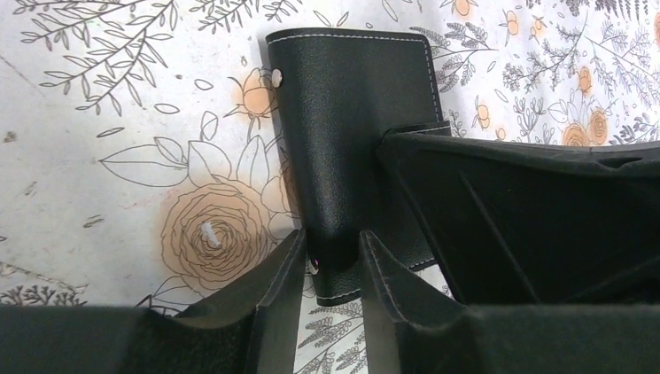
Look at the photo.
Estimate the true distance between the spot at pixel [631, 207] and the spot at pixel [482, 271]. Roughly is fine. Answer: 5 centimetres
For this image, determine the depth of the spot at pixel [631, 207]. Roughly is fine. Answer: 9 centimetres
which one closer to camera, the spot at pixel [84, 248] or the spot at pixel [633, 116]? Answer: the spot at pixel [84, 248]
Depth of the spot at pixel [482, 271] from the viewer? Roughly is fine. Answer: 12 centimetres
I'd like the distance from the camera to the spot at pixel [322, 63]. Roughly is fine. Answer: 15 centimetres
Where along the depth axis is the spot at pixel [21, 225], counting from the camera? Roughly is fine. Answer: 11 centimetres
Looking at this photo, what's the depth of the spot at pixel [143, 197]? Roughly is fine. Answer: 12 centimetres
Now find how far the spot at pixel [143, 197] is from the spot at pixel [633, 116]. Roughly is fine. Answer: 39 centimetres
